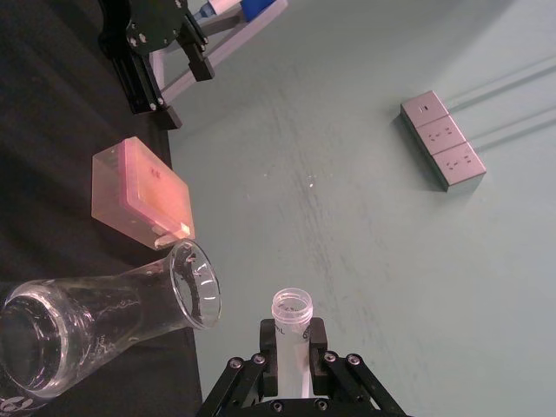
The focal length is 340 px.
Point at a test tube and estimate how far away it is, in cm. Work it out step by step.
Location: (292, 354)
Edge pixels: (276, 343), (308, 343)
Size in the image = 308 − 276 = 32 px
True size ≈ 1.4 cm
Depth = focal length × true size ÷ size in the image = 340 × 1.4 ÷ 32 = 14.9 cm
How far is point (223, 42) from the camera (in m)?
0.553
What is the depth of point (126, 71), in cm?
23.1
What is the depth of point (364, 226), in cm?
80.0
